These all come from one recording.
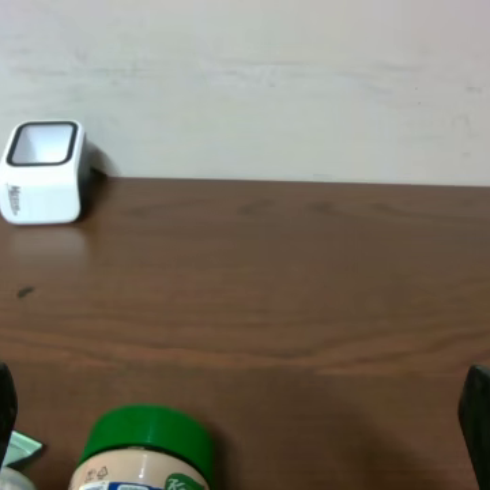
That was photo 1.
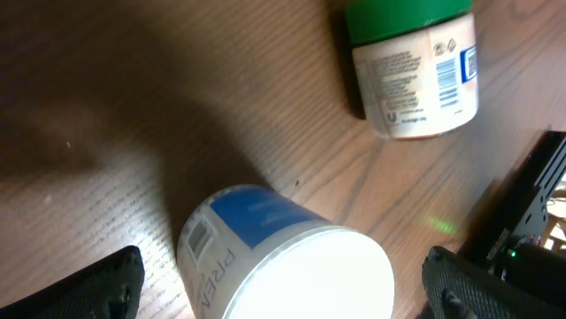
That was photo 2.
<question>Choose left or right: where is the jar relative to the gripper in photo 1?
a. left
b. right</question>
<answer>a. left</answer>
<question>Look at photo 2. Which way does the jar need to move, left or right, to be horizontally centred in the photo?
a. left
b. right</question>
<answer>a. left</answer>
